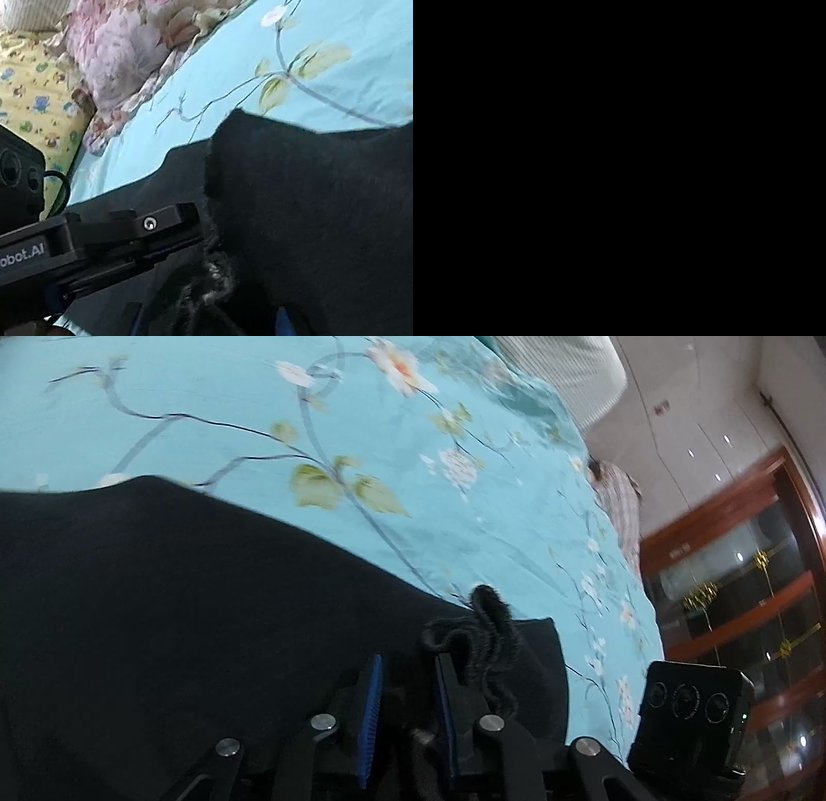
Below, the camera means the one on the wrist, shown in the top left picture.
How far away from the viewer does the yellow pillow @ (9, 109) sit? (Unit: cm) 61.9 centimetres
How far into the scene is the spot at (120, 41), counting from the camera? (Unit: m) 0.506 metres
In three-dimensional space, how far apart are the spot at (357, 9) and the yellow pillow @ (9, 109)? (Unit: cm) 62.5 centimetres
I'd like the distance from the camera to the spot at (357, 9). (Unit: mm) 219 millimetres
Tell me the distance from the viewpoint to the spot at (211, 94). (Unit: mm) 341 millimetres
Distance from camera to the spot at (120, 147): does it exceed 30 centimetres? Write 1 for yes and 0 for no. 1
